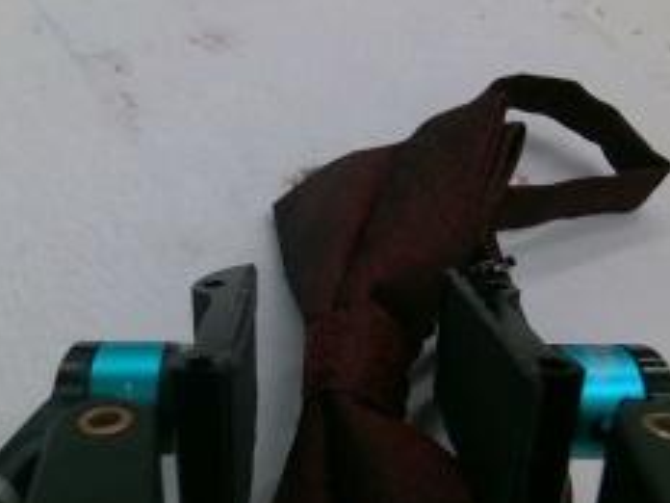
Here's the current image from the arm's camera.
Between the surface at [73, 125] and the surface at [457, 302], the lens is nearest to the surface at [457, 302].
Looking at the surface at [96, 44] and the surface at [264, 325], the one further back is the surface at [96, 44].
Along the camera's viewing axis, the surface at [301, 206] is 5 inches out.
